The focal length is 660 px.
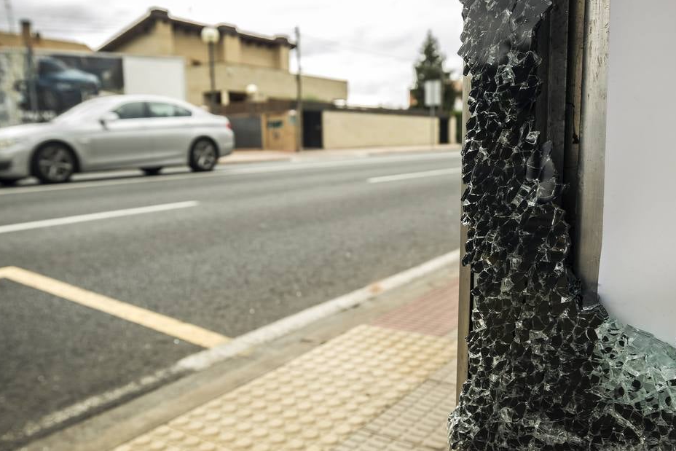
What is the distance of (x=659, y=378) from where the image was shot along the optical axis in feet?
2.96

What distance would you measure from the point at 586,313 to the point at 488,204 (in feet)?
0.72

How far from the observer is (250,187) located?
404 inches

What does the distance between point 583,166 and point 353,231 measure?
19.3ft

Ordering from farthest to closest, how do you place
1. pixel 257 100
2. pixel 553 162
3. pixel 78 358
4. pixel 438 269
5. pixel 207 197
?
pixel 257 100 > pixel 207 197 > pixel 438 269 > pixel 78 358 > pixel 553 162

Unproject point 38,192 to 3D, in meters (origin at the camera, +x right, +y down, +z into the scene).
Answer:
(-4.24, -0.46, 9.54)

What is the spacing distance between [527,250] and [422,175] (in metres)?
12.1

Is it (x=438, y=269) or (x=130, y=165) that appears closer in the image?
(x=438, y=269)

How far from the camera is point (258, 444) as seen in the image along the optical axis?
7.48 ft

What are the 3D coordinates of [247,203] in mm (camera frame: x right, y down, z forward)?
(-1147, -274, 8471)

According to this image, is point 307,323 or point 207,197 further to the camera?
point 207,197

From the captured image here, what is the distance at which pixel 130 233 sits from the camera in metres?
6.39

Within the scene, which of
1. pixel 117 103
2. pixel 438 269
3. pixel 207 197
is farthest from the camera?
pixel 117 103

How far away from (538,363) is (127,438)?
6.35ft

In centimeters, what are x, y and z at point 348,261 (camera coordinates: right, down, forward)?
(9, 30, 550)

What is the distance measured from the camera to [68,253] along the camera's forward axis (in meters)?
5.59

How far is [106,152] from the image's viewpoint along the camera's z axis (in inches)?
442

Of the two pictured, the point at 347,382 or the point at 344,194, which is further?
the point at 344,194

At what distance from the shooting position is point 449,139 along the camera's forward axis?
4171 centimetres

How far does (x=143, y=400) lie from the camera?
2.88 meters

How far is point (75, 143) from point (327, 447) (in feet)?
32.3

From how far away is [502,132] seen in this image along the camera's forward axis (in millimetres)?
1002

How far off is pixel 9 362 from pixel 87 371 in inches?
17.3
